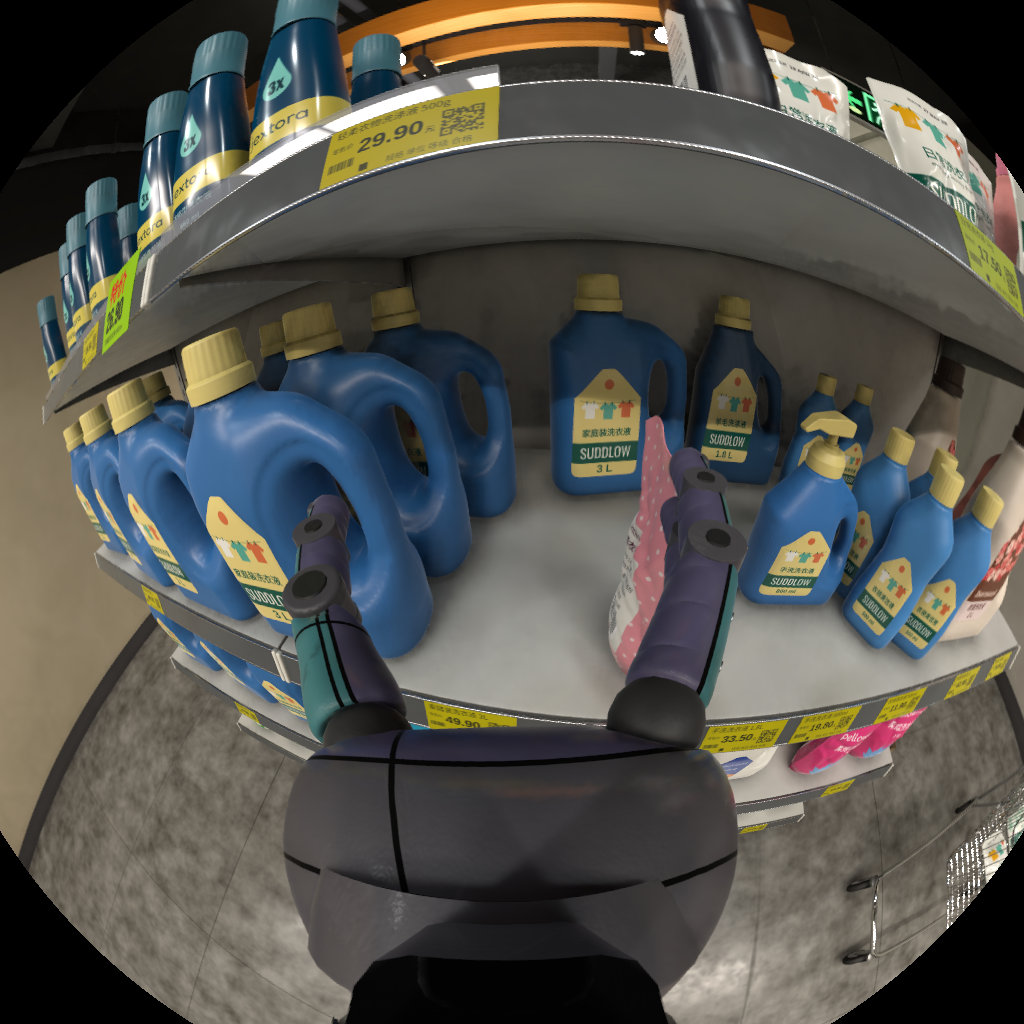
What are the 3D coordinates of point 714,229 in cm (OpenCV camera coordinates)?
(22.5, -31.4, 27.3)

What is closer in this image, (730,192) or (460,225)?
(730,192)

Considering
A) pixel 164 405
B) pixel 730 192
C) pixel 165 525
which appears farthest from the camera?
pixel 164 405

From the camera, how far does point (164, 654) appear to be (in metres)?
1.342

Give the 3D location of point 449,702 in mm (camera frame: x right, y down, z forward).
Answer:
(-59, 179, 306)

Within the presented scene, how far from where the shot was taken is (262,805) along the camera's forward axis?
2.728 feet

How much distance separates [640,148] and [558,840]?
239 mm

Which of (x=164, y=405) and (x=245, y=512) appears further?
(x=164, y=405)

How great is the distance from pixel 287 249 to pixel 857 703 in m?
0.750

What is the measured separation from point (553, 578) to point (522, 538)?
0.087 m

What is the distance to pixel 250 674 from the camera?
2.156 feet

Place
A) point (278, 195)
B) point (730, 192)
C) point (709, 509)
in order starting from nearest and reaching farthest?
point (709, 509)
point (278, 195)
point (730, 192)

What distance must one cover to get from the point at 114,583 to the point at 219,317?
2.055 m

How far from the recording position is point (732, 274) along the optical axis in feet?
1.469

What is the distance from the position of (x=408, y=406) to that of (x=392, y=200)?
7.88 inches

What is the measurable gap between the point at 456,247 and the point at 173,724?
7.376 ft

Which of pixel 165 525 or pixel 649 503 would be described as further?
pixel 165 525

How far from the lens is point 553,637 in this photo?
0.361m

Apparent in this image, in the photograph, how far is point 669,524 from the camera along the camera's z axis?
0.293 feet

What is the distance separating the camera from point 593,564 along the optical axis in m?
0.446

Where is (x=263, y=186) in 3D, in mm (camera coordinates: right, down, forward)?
(-143, -187, 112)

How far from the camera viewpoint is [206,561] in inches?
13.39

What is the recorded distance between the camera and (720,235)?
0.297 metres
